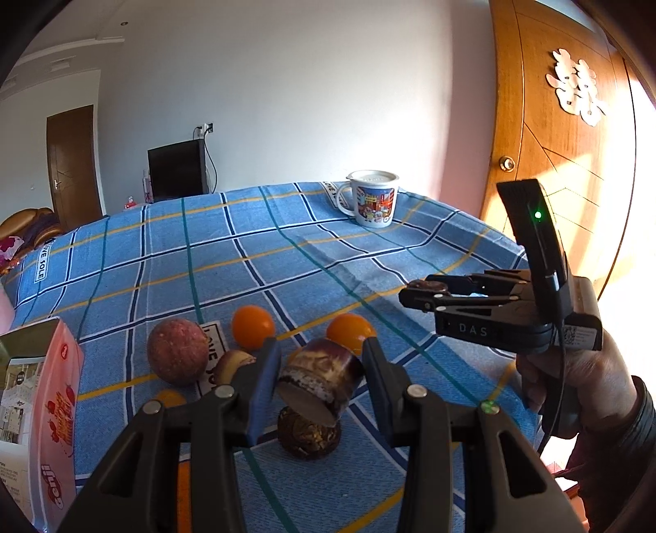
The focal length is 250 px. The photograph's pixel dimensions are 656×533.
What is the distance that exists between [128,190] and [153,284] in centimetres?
316.9

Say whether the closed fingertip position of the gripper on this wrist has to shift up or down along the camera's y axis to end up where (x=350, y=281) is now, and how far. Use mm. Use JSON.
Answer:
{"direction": "up", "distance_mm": 33}

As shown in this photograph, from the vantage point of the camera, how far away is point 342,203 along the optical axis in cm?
49.8

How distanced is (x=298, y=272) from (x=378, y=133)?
1.020 m

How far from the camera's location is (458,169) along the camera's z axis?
896 mm

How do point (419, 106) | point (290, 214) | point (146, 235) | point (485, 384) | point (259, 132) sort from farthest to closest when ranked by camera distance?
point (259, 132), point (419, 106), point (290, 214), point (146, 235), point (485, 384)

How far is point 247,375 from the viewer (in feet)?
0.288

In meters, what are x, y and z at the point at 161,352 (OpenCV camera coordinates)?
(-0.106, 0.048, 0.137)

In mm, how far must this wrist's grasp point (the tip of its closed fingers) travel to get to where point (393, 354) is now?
92

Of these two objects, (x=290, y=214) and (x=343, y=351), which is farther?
(x=290, y=214)

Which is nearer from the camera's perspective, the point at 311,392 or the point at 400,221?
the point at 311,392

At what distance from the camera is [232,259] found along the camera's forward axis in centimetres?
32.6

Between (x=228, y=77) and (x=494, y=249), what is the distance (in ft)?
5.690

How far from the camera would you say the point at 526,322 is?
10.6cm

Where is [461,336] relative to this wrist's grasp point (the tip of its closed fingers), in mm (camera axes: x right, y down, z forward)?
(91, 1, 11)

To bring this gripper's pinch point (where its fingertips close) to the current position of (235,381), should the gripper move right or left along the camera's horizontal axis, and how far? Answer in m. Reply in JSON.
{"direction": "left", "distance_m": 0.032}

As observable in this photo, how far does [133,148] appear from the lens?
1.886m

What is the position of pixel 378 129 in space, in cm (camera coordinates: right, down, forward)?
(26.9, -70.3, 99.5)

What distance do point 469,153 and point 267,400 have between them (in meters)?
1.141

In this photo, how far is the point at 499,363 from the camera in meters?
0.181

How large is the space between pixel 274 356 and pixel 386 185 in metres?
0.389

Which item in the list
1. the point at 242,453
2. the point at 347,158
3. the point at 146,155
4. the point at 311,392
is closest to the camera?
the point at 311,392

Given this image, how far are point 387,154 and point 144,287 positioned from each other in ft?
3.669

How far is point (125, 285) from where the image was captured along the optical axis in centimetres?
25.9

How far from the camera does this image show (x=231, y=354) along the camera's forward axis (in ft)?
0.504

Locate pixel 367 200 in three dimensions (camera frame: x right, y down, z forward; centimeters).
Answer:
(8.5, -14.5, 43.3)

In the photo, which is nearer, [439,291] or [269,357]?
[269,357]
